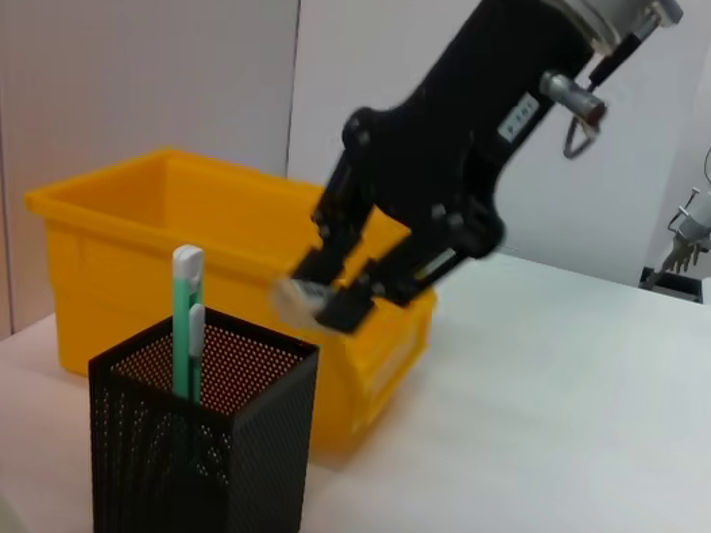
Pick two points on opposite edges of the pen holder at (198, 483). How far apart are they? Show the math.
Real span ≈ 9.8 cm
Edge pixels: (91, 451), (305, 473)
Span in pixels = √((305 − 91)² + (473 − 451)²) = 215 px
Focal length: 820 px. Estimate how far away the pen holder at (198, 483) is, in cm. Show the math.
Depth = focal length × real span / span in pixels = 820 × 9.8 / 215 = 37.4 cm
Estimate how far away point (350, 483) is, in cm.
46.9
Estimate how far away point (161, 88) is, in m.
0.644
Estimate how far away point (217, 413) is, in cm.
32.5
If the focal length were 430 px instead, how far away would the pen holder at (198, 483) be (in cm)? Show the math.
Depth = focal length × real span / span in pixels = 430 × 9.8 / 215 = 19.6 cm
